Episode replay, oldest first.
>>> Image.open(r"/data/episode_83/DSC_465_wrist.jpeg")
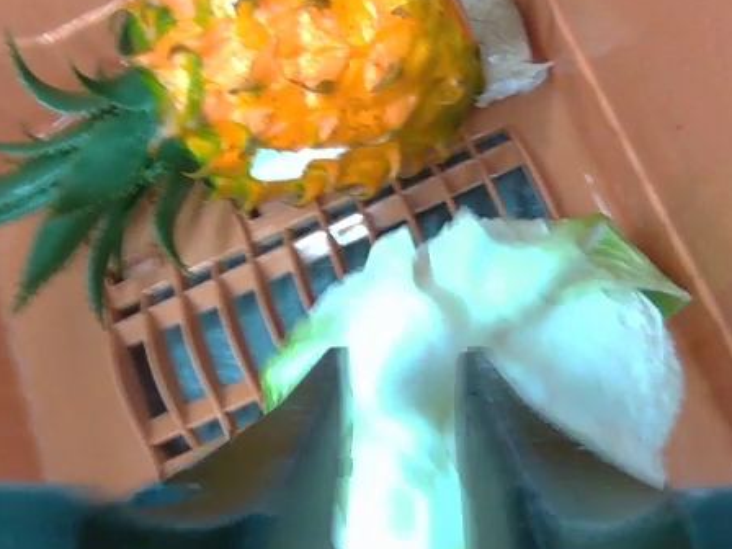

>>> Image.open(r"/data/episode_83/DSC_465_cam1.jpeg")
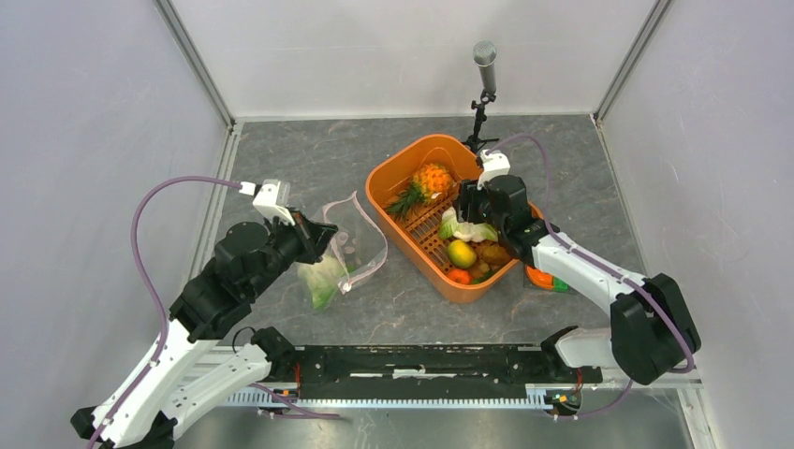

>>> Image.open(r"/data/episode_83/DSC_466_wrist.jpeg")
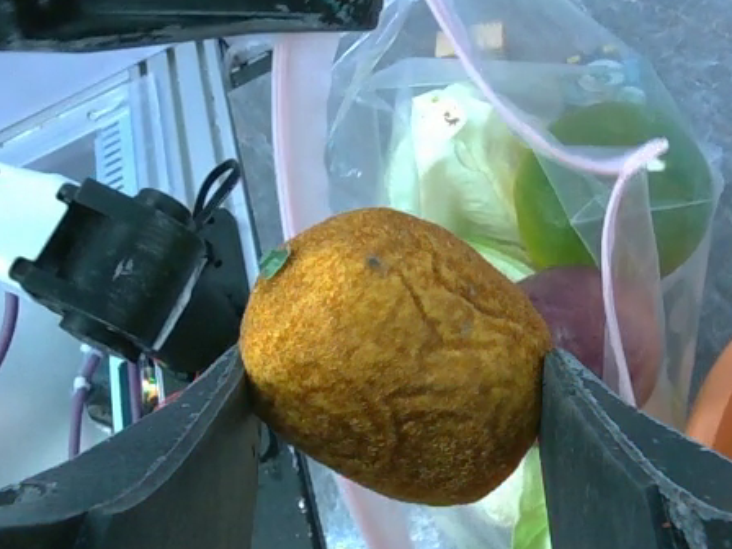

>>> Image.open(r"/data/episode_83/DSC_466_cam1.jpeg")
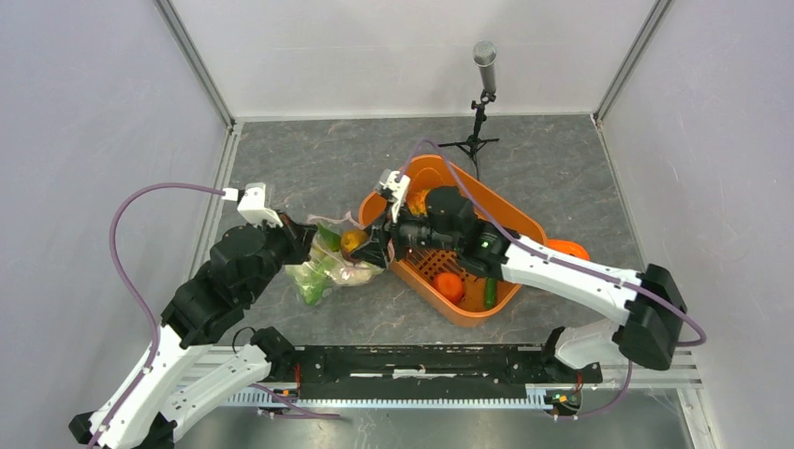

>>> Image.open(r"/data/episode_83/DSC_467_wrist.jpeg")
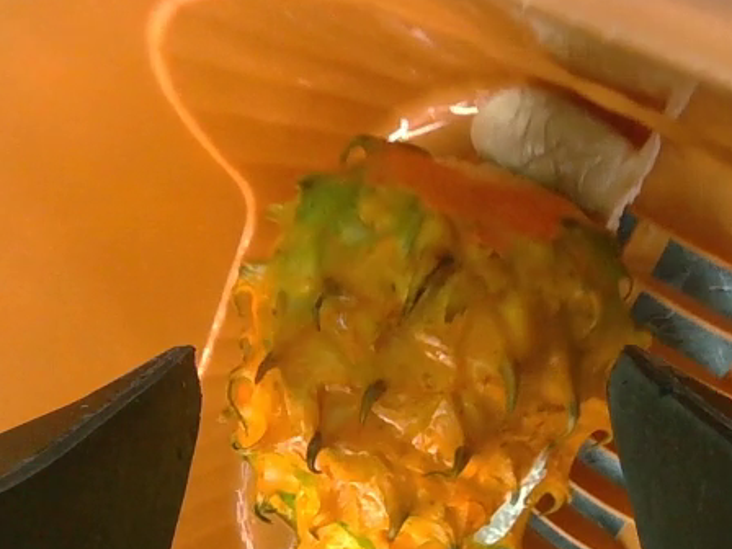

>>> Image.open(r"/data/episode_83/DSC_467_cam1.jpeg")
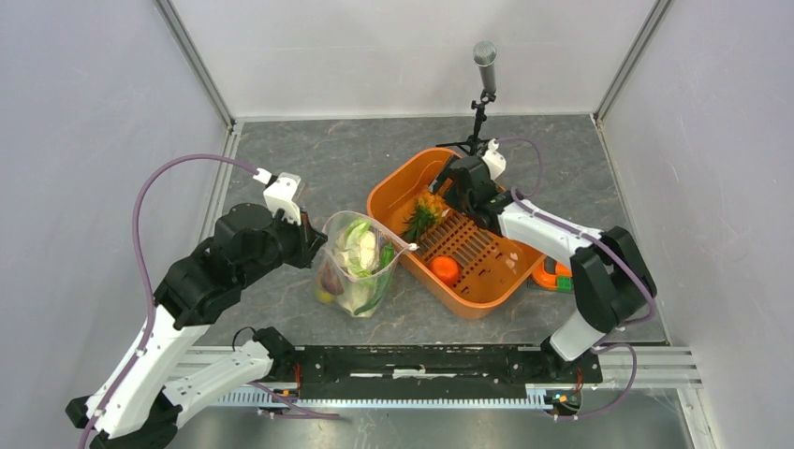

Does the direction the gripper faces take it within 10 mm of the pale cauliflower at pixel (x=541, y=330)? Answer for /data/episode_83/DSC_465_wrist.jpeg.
No.
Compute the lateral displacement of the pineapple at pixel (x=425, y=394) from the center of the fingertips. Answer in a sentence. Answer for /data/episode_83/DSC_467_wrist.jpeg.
Relative to the jaws, the side-to-side position of the pineapple at pixel (x=425, y=394) is 5 mm to the right.
